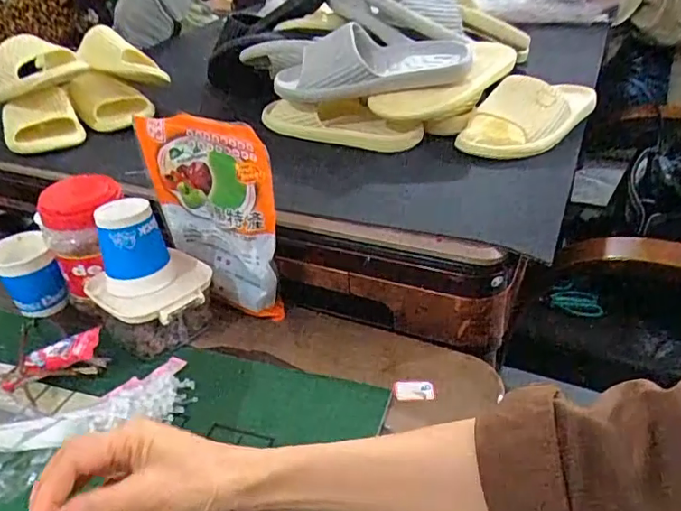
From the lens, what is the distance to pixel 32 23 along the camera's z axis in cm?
107.6

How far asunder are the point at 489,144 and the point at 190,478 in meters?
0.526

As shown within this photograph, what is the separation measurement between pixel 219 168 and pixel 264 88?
1.177ft

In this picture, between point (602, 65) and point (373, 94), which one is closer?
point (373, 94)

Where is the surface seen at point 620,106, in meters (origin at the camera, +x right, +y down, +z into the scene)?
(0.622, -0.331, 1.213)

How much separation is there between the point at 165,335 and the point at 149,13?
0.922m

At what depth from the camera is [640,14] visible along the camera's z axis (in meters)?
1.134

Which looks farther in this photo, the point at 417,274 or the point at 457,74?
the point at 457,74

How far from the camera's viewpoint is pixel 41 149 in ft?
2.686

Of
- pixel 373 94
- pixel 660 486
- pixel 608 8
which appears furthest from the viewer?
pixel 608 8

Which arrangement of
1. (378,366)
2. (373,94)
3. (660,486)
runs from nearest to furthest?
(660,486)
(378,366)
(373,94)

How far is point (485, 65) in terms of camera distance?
735mm

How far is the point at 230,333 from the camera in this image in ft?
1.966

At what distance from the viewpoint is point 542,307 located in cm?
88.5

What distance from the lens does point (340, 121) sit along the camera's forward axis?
2.400 feet

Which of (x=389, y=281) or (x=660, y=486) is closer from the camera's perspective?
(x=660, y=486)

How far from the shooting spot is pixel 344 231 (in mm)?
577

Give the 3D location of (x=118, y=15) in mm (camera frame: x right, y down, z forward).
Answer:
(-490, -530, 1210)

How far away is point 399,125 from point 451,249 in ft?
0.780

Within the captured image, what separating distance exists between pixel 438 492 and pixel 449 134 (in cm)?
52.4

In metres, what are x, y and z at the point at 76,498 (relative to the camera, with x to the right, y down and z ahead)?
(-0.152, 0.140, 0.316)

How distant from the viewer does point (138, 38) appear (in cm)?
126.8

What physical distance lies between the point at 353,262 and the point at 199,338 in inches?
7.26
